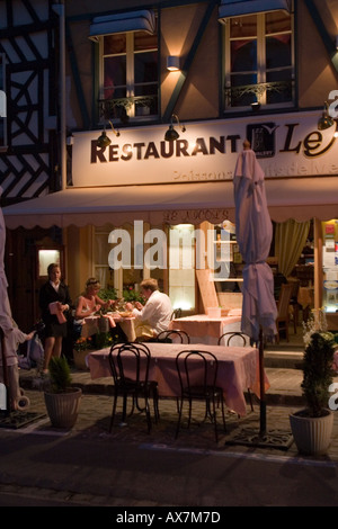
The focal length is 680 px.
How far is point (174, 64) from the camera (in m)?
11.773
